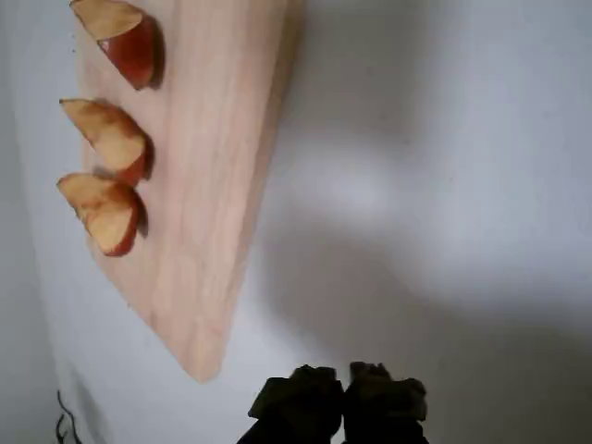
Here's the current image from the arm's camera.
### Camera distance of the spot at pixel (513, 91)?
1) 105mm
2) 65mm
2) 65mm

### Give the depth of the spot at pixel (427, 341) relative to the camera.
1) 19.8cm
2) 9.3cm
2) 9.3cm

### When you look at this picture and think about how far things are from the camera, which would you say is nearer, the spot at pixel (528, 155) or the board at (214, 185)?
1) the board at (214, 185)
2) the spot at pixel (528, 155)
2) the spot at pixel (528, 155)

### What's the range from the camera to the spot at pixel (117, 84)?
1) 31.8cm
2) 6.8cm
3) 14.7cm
3) 14.7cm

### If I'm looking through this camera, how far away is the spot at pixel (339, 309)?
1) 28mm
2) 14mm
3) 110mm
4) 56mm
3) 110mm

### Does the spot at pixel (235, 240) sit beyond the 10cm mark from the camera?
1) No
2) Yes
2) Yes

